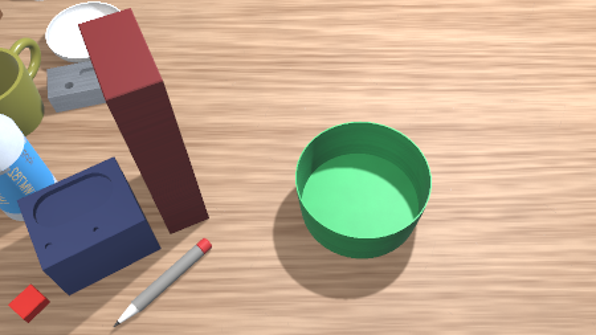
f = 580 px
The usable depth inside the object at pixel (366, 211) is 5 cm.
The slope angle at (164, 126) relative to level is 90°.
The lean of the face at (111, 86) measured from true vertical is 90°.
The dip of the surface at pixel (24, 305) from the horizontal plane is 1°.
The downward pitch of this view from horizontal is 58°.
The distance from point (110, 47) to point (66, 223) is 16 cm.
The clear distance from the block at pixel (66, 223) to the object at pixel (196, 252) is 2 cm.
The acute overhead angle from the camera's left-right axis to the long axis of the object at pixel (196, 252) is 46°.
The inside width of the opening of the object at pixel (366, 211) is 12 cm.
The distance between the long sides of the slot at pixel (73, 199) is 4 cm.
